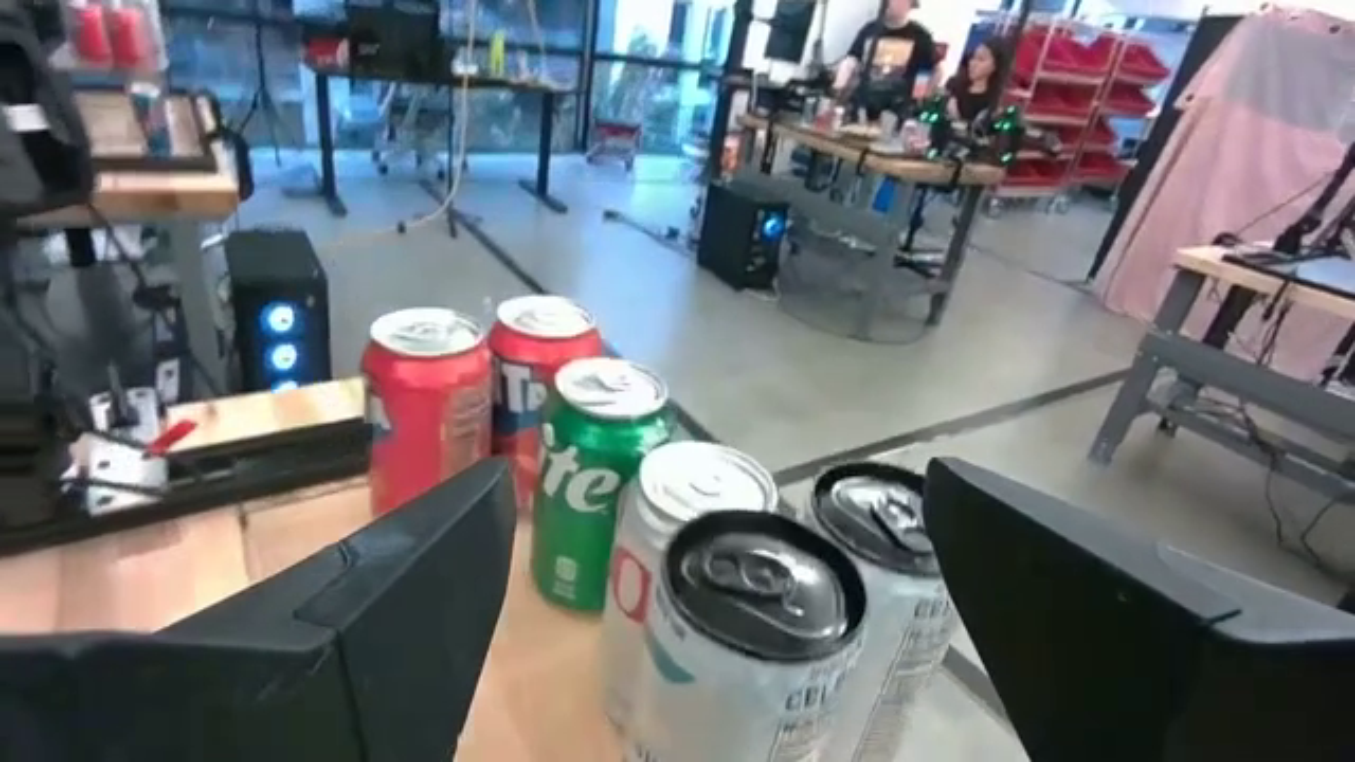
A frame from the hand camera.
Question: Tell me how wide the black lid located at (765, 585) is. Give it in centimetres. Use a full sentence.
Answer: The real width of the black lid located at (765, 585) is roughly 5.1 cm.

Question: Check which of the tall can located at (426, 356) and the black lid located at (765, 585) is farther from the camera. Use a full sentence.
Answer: Of the pair the tall can located at (426, 356) and the black lid located at (765, 585), the one farther out is the tall can.

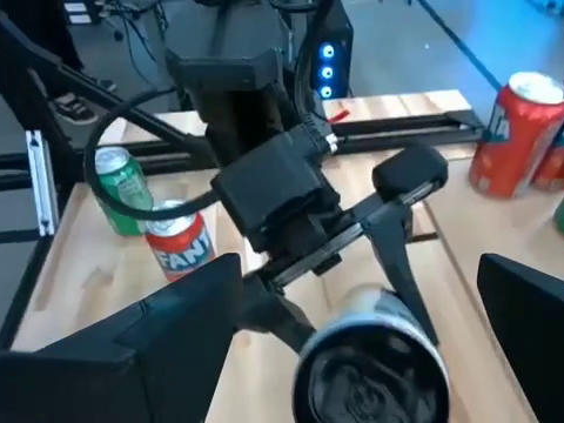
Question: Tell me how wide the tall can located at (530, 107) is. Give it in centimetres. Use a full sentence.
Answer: The real width of the tall can located at (530, 107) is roughly 5.7 cm.

